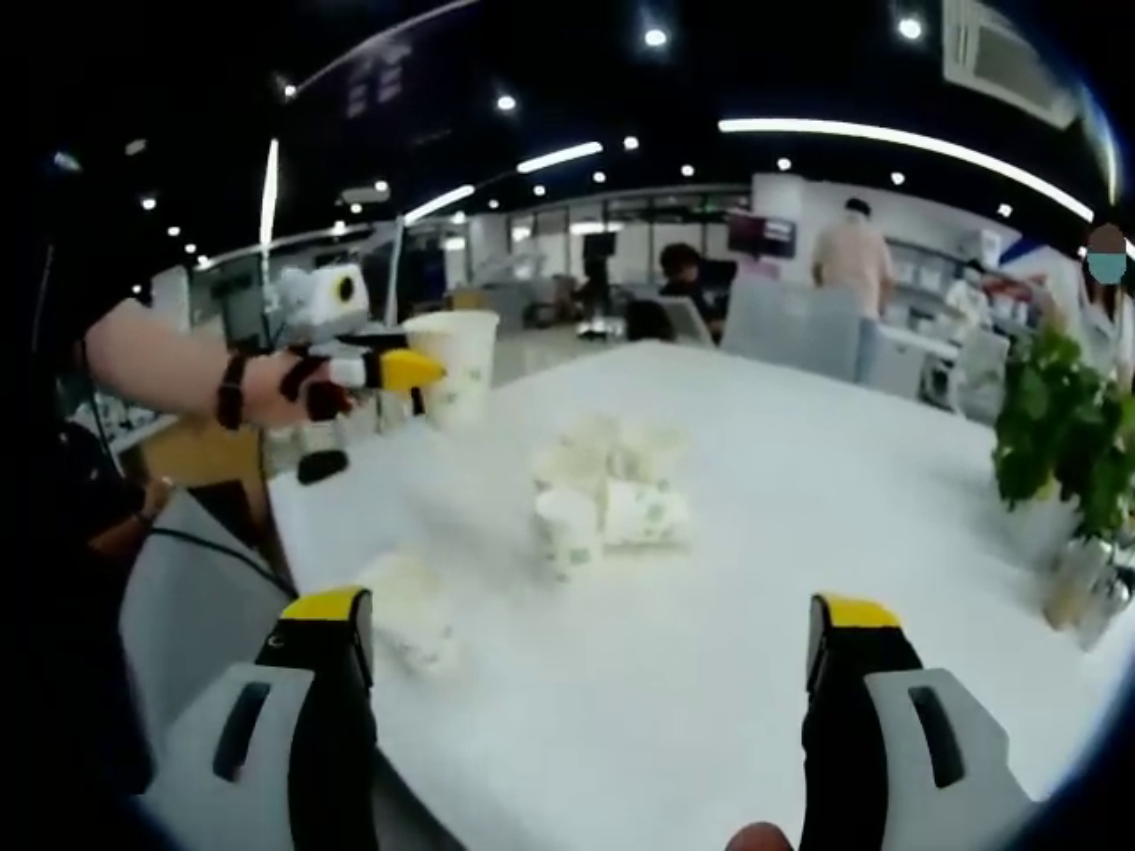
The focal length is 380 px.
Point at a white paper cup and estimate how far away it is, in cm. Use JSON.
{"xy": [644, 513], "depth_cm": 35.3}
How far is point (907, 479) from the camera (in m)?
0.44
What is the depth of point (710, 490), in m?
0.46
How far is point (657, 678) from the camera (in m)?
0.23
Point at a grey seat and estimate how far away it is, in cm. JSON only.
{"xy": [782, 323], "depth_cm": 102.8}
